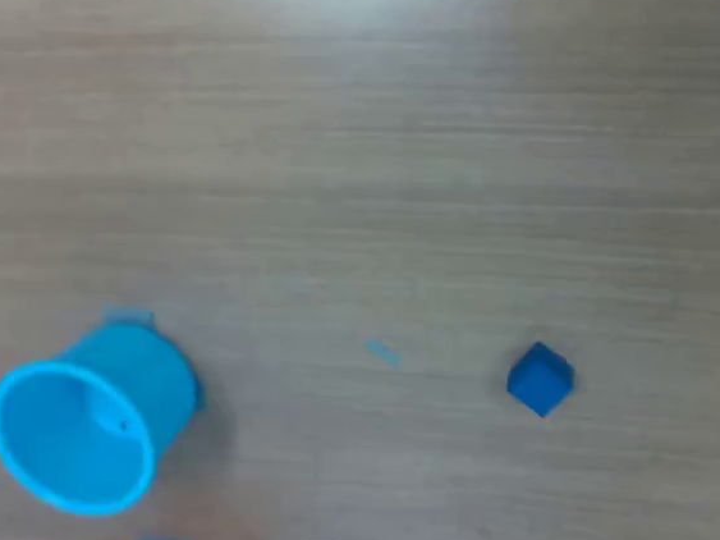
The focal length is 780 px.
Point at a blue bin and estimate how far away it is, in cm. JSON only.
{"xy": [83, 417], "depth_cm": 50.6}
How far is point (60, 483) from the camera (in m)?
0.468
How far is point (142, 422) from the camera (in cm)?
41.9
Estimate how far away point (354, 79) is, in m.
0.402
